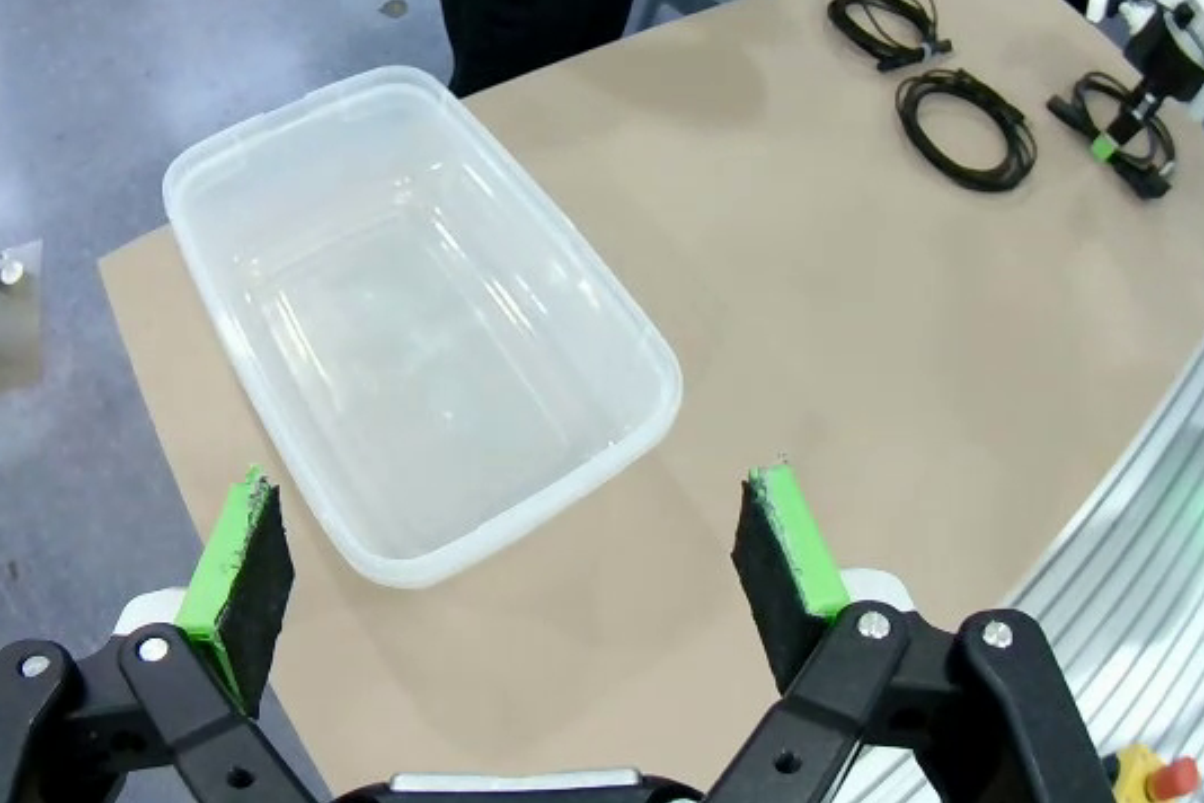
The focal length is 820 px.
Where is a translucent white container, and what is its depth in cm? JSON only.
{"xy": [449, 368], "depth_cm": 56.5}
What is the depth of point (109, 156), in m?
1.862
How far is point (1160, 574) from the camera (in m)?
0.615
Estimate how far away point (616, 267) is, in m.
0.623
